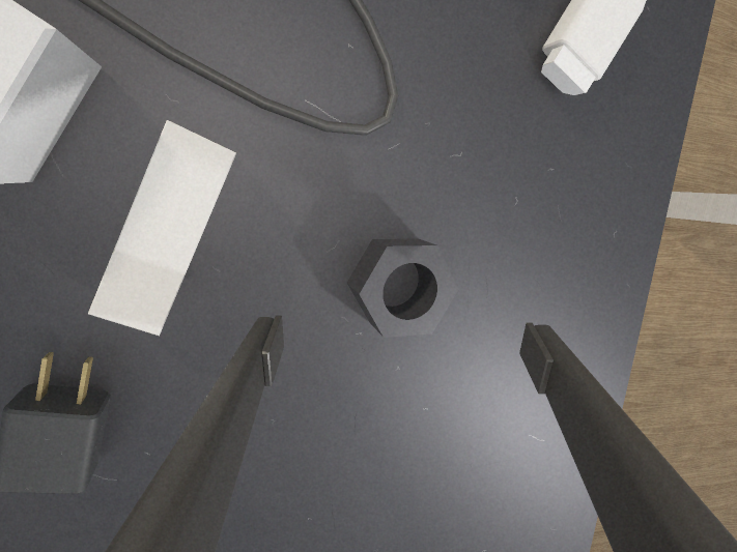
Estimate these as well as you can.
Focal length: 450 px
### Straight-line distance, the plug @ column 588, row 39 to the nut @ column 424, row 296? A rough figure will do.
Around 13cm.

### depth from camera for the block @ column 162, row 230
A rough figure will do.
Around 15cm.

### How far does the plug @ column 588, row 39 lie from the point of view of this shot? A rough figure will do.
Around 19cm.

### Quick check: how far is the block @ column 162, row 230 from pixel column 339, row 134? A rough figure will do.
Around 8cm.

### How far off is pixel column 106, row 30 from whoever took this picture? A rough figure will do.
Around 15cm.

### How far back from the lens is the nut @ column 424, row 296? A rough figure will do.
Around 20cm.

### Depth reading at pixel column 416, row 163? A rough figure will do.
Around 20cm.

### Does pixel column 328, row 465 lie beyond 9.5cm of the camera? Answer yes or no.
Yes.

